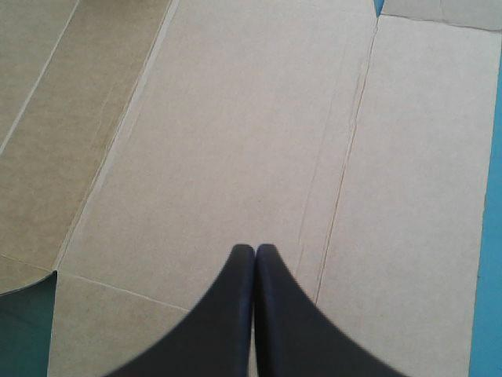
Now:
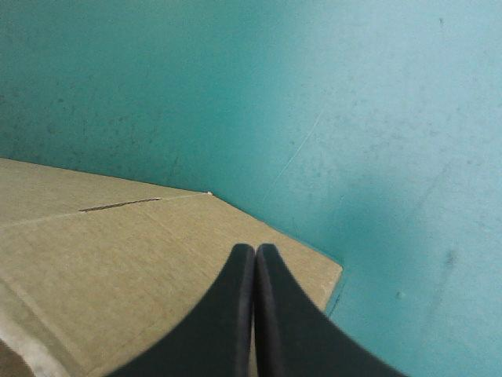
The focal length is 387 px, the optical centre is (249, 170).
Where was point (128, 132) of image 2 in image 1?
out of view
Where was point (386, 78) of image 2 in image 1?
out of view
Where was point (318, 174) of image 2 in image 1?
out of view
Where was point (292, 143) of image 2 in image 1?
out of view
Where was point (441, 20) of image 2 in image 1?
out of view
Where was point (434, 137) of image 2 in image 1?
out of view
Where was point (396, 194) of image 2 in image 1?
out of view
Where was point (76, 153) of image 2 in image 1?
out of view
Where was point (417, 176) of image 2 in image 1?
out of view
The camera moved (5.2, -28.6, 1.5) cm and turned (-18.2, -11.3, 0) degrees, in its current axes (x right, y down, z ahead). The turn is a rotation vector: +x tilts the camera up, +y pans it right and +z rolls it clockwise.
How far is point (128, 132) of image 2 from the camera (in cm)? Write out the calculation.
In image 1: out of view, so can't triangulate
Depth by eye: about 30.0 cm
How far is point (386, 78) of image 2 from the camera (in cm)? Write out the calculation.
In image 1: out of view, so can't triangulate
Depth by eye: about 24.9 cm
